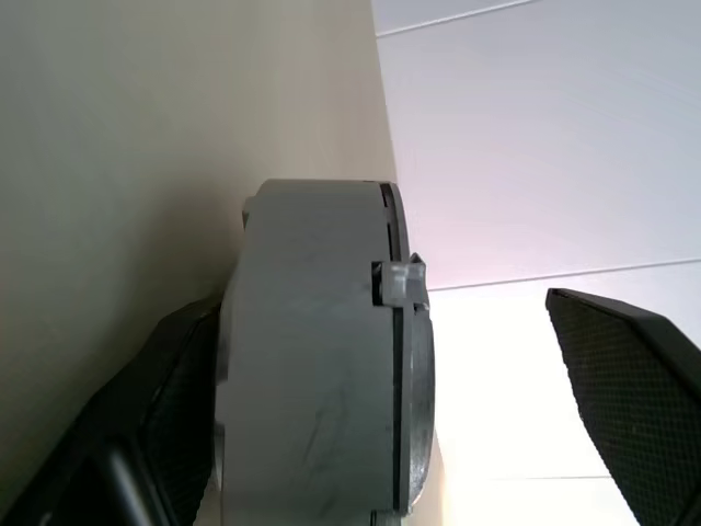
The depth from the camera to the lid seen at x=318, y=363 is 69 mm.
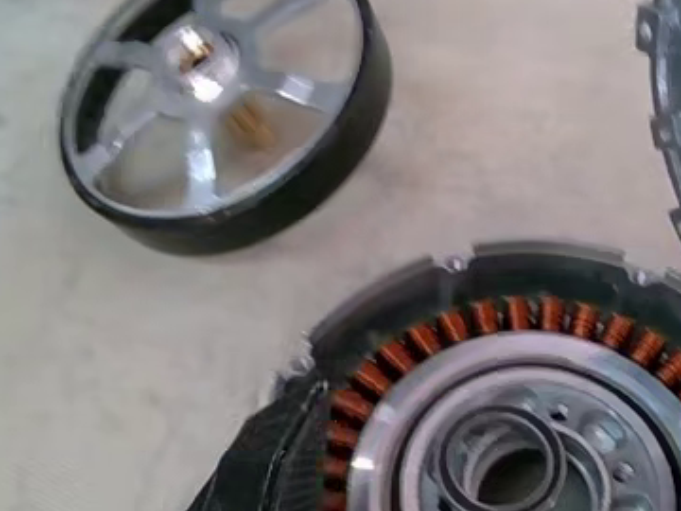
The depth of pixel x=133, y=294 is 182 mm.
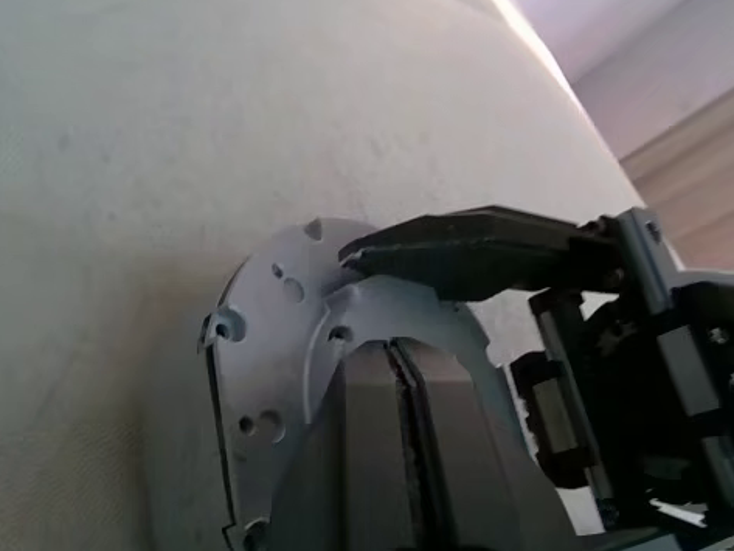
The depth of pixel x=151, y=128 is 163 mm.
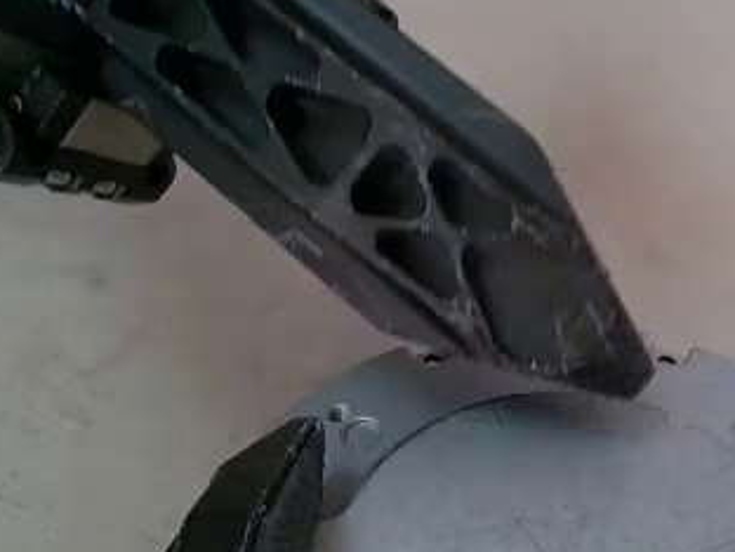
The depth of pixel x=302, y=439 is 99 mm.
